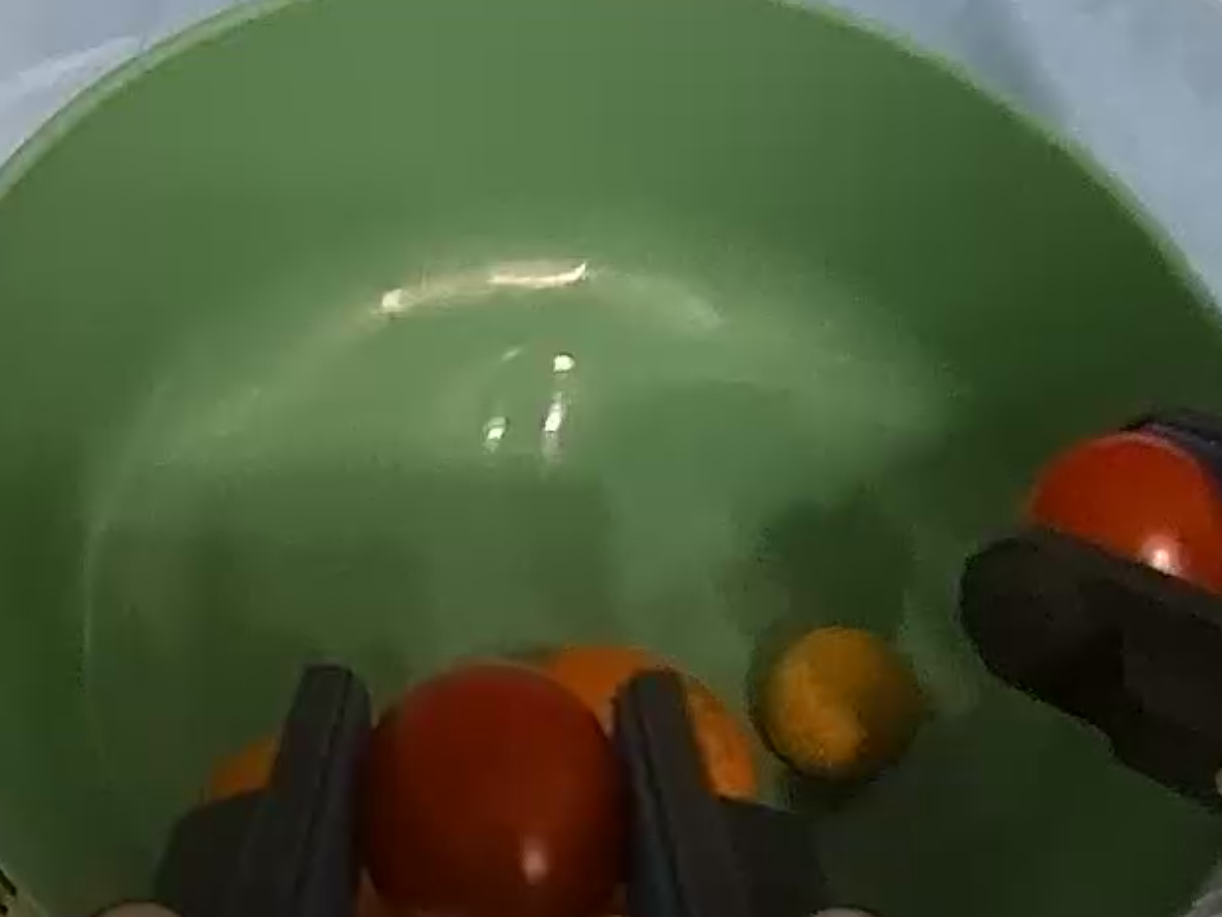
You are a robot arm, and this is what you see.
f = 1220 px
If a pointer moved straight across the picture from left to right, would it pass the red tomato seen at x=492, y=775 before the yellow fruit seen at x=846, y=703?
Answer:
yes
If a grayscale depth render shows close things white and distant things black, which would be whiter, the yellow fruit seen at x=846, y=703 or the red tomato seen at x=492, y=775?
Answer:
the red tomato
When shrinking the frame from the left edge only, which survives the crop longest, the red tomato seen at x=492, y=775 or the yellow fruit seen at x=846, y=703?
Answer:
the yellow fruit
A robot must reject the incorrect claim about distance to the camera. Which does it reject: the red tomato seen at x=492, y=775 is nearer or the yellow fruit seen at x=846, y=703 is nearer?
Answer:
the yellow fruit is nearer
